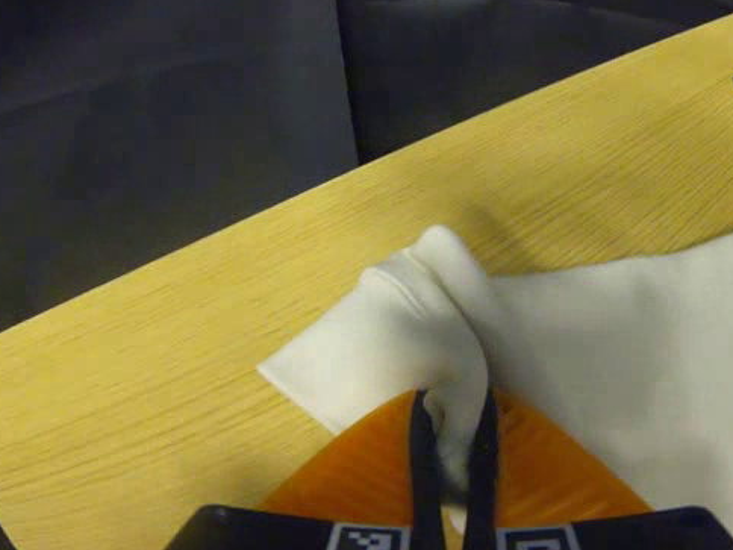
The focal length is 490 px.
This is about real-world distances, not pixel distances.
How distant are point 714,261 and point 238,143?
1.778 feet

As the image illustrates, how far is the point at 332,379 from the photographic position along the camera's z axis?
16.5cm

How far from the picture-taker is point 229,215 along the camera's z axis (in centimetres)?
64.9

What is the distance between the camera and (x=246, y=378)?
18.8 centimetres

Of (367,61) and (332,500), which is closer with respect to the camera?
(332,500)

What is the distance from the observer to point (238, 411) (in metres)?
0.180

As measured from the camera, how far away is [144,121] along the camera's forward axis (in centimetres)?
53.0

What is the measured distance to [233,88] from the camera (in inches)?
20.65

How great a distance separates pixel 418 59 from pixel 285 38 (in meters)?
0.159

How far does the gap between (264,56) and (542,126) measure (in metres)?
0.383

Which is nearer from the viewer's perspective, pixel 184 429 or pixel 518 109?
pixel 184 429

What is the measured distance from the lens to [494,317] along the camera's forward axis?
17.3 centimetres

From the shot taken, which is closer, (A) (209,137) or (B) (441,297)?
(B) (441,297)

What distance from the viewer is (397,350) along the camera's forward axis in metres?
0.159

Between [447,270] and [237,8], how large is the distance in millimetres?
466

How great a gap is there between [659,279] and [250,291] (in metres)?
0.178

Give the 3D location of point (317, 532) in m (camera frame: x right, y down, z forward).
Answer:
(-0.011, 0.054, 0.078)

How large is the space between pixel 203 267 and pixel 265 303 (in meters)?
0.042

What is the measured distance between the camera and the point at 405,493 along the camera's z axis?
0.316 ft

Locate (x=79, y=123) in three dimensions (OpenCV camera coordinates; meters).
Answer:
(-0.373, -0.189, 0.509)

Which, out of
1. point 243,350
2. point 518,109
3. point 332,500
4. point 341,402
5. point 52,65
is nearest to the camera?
point 332,500

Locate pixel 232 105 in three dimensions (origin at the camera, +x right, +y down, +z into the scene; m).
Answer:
(-0.170, -0.223, 0.540)

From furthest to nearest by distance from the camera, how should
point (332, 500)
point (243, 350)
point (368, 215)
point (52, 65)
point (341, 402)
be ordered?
point (52, 65)
point (368, 215)
point (243, 350)
point (341, 402)
point (332, 500)
